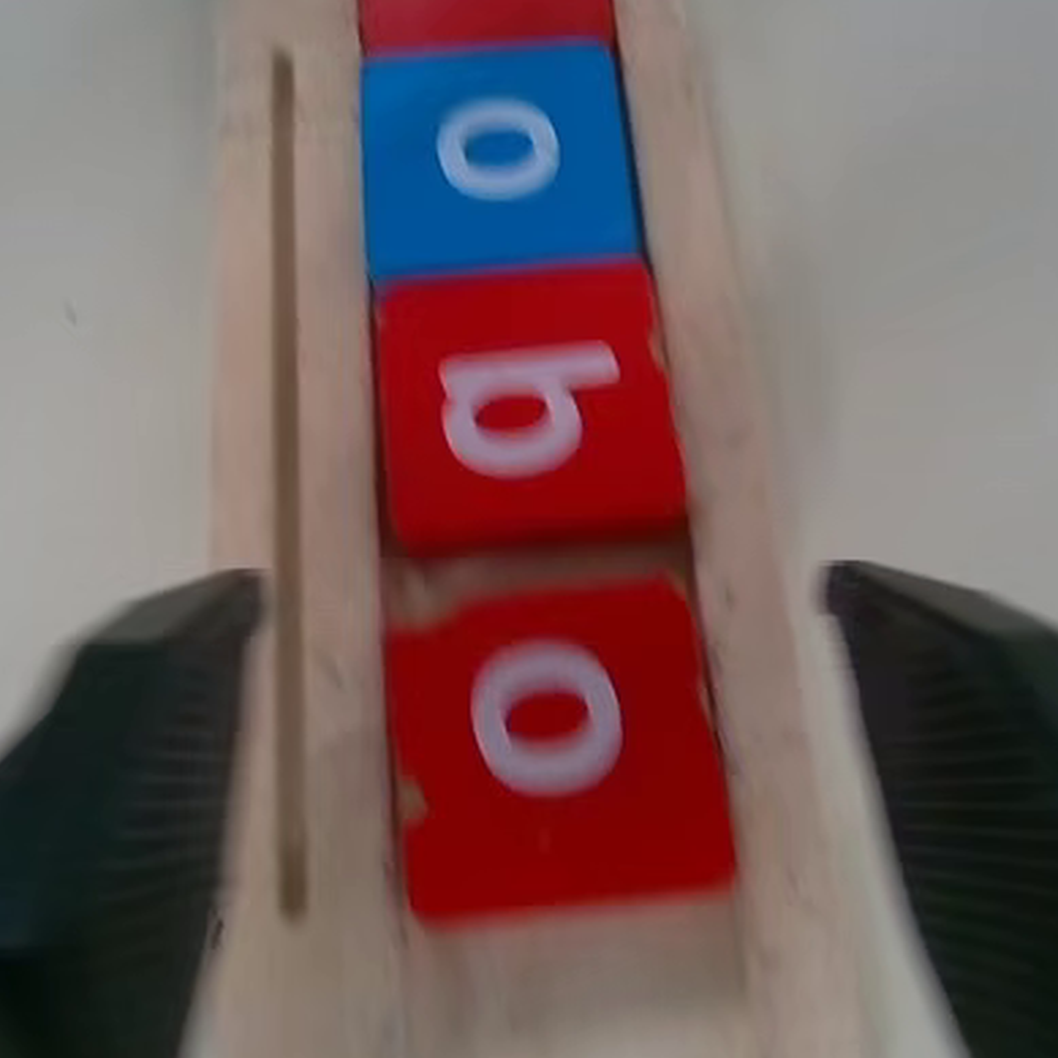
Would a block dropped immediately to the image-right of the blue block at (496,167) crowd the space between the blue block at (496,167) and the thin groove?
no
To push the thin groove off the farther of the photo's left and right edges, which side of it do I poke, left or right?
left
